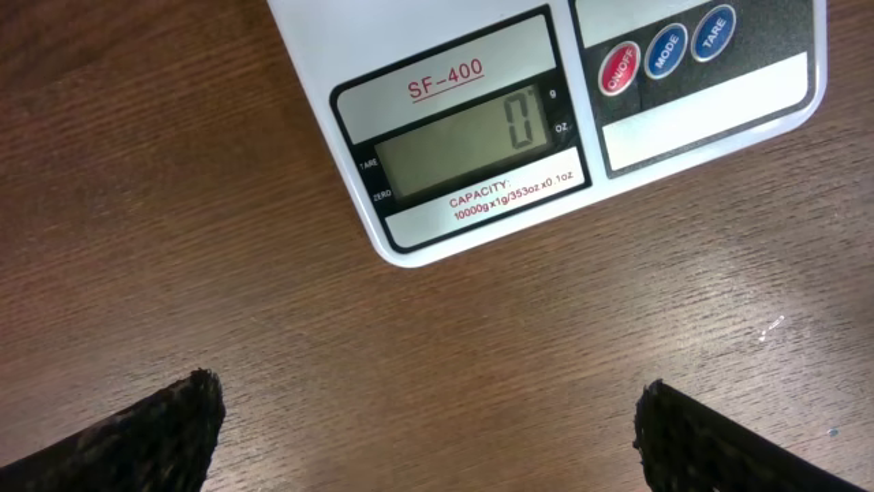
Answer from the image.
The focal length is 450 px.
Which horizontal direction must the red button itself travel to be centred in the picture?
A. right
B. left
B
Is the red button narrow enough to go between the gripper's fingers at their full opening of 0.022 metres?
A. Yes
B. No
A
If the red button at column 620, row 66 marks the destination, how far should the scale at column 508, row 108 travel left/right, up/down and forward/back as the camera sees it?
A. right 0.034 metres, up 0.012 metres and back 0.002 metres
B. left 0.034 metres, up 0.012 metres and back 0.002 metres
A
